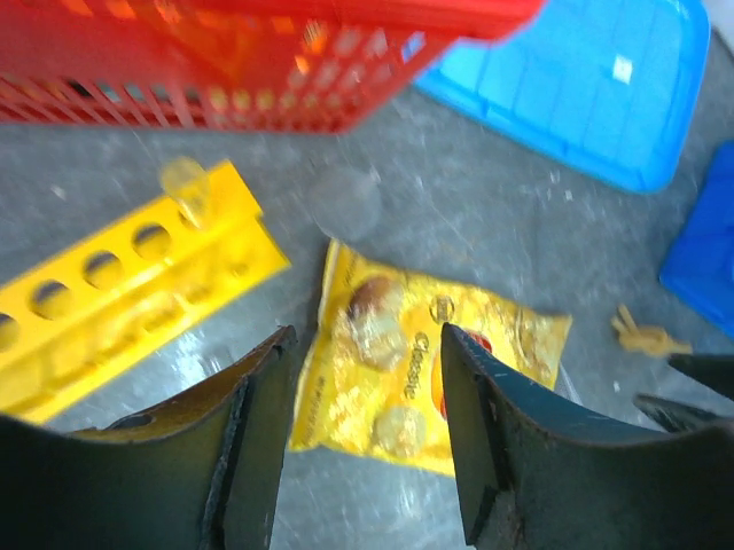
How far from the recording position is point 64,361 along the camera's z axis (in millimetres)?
318

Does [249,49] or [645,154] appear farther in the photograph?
[645,154]

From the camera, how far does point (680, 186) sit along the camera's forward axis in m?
0.49

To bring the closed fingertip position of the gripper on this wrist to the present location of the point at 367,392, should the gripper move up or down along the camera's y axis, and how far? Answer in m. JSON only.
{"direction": "down", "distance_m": 0.075}

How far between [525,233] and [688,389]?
261mm

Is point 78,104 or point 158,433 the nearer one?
point 158,433

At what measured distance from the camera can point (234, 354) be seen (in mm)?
367

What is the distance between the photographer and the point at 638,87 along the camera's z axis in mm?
473

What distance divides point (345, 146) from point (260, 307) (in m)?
0.16

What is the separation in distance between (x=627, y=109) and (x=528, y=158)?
0.13 meters

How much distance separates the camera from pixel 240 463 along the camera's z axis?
0.270ft

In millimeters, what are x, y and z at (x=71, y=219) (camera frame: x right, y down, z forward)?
(-230, -43, 339)

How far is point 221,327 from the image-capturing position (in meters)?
0.36

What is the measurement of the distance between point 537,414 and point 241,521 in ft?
0.19

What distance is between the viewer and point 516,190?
440 mm

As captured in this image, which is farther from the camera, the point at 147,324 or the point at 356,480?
the point at 356,480

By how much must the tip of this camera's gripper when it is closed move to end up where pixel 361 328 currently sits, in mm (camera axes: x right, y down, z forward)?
(-8, 23, 221)

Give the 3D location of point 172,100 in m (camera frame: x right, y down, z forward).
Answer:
(-0.128, -0.112, 0.283)

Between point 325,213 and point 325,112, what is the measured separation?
0.301 feet

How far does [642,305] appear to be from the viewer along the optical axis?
475 millimetres

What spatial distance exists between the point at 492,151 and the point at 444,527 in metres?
0.36

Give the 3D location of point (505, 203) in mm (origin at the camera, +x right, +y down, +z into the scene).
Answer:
(127, -71, 436)

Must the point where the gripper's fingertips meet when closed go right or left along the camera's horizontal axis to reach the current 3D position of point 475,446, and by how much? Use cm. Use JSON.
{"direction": "right", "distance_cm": 2.4}

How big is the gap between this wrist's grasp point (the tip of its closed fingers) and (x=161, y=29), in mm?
158

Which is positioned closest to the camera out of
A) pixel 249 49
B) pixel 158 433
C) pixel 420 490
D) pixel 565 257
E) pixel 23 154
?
pixel 158 433

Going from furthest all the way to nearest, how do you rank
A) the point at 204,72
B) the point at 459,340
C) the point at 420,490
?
the point at 420,490
the point at 204,72
the point at 459,340

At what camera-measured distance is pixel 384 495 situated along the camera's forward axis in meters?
0.40
